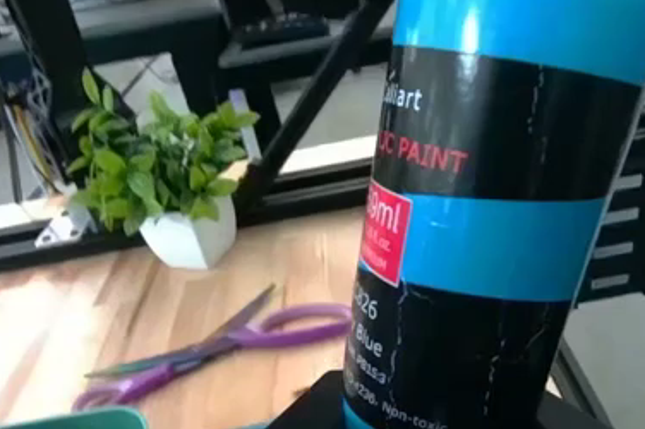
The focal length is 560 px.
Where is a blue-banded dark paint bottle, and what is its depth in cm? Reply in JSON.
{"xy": [527, 54], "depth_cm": 6.2}
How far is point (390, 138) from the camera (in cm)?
7.4
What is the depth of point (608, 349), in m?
1.43
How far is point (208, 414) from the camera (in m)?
0.38
